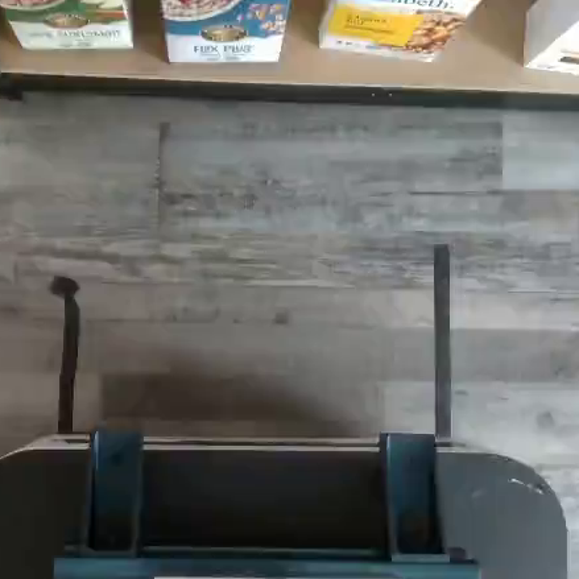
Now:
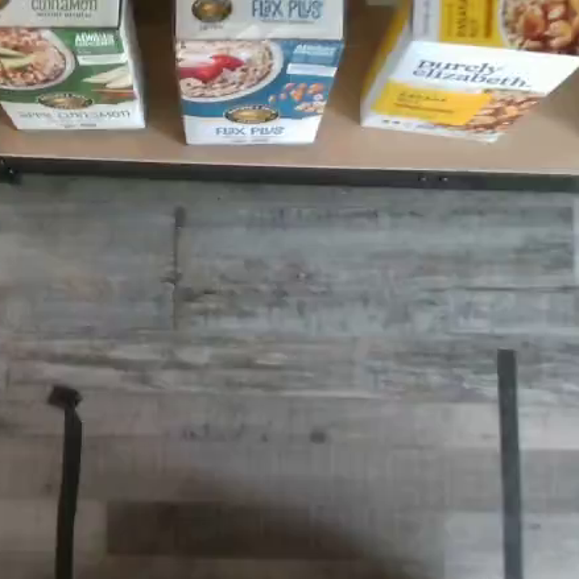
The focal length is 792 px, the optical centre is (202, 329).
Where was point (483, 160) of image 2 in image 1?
[422, 77]
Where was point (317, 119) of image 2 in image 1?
[279, 38]
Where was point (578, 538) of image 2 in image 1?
[498, 403]
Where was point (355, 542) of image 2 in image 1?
[311, 407]
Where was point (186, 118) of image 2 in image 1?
[168, 37]
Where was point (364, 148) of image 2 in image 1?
[321, 66]
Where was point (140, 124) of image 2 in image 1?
[129, 44]
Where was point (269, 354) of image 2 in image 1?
[241, 249]
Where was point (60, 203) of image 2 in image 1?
[59, 118]
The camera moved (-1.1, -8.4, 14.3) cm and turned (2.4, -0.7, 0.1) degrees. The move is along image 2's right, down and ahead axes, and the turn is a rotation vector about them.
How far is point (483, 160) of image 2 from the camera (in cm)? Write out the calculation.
Same point in image 1: (422, 77)
Lens distortion: small
With the camera's turn undone = (422, 77) rotated by (-2.4, 0.7, -0.1) degrees = (429, 112)
Disparity in x = 429 - 483 = -54 px
Pixels from centre = 429 - 202 = 227 px
Depth = (focal length · move right - pixels from centre · move ahead) / disparity = (792 · (-1.1) - 227 · 14.3) / (-54) = (-871.2 - 3246.1) / (-54) = -4117.3 / (-54) = 76.2 cm
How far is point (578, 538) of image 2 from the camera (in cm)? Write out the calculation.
Same point in image 1: (498, 403)
Lens distortion: small
With the camera's turn undone = (498, 403) rotated by (-2.4, 0.7, -0.1) degrees = (511, 437)
Disparity in y = 437 - 538 = -101 px
Pixels from centre = 437 - 329 = 108 px
Depth = (focal length · move down - pixels from centre · move ahead) / disparity = (792 · (-8.4) - 108 · 14.3) / (-101) = (-6652.8 - 1544.4) / (-101) = -8197.2 / (-101) = 81.2 cm
